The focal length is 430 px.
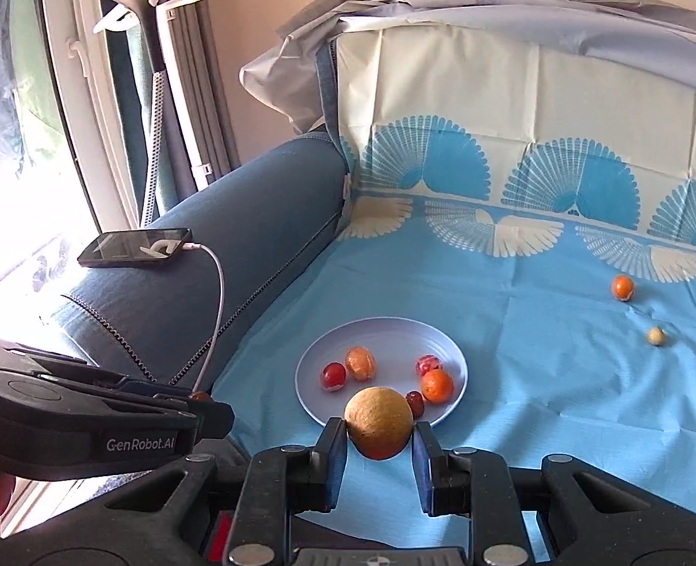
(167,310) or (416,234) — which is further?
(416,234)

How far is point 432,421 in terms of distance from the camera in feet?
1.410

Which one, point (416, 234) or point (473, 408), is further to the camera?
point (416, 234)

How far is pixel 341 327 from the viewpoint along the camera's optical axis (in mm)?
556

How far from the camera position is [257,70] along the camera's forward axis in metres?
0.834

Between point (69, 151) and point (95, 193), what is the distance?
0.158m

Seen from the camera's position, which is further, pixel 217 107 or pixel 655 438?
pixel 217 107

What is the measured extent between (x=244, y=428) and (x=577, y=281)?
53.2cm

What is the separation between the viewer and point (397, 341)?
54.7 centimetres

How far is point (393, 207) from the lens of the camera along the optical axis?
86.4 centimetres

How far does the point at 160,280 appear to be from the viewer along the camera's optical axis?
48.6 centimetres

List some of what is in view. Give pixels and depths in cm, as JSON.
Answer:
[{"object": "tan round fruit", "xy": [378, 422], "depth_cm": 12.7}]

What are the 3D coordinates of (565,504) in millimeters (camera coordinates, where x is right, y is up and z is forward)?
(40, -41, 66)

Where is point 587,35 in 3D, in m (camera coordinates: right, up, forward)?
(0.406, 0.453, 0.584)

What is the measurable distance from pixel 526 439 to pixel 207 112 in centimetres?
113.5

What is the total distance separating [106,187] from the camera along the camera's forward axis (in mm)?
1140

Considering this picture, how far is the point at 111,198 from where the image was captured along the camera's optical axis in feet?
3.824

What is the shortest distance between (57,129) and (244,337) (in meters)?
1.227
